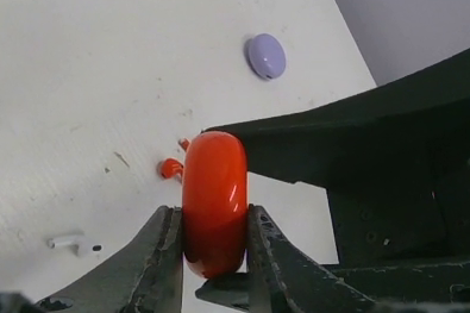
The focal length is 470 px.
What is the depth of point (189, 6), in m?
0.45
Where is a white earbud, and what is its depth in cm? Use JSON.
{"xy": [66, 243], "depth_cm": 29.3}
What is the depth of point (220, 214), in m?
0.14
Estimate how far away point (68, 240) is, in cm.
29.5
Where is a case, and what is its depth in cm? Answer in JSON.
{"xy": [214, 185], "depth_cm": 13.8}
